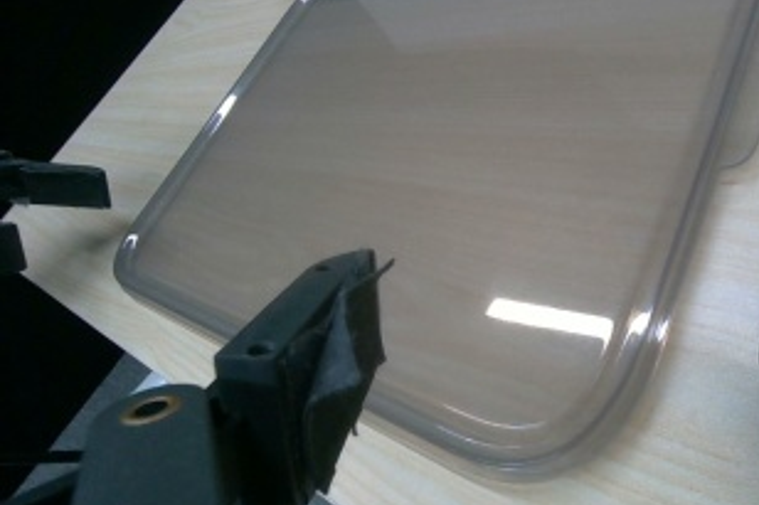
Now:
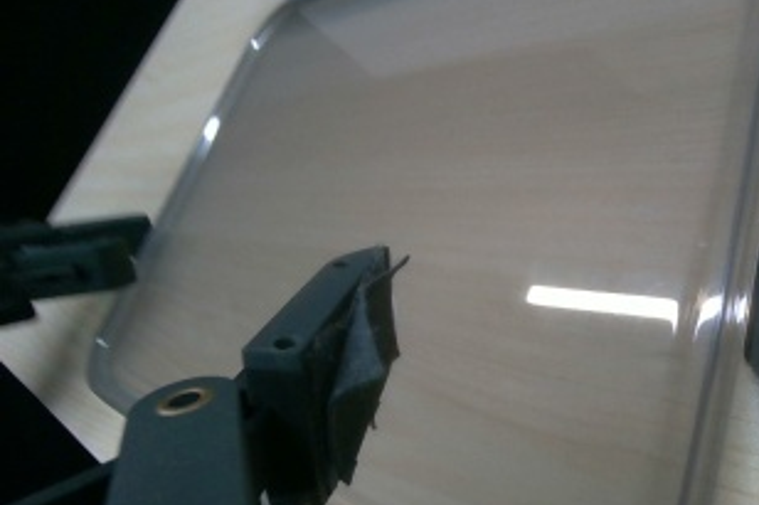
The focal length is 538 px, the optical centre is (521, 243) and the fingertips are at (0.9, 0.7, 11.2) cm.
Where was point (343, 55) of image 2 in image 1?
[376, 27]
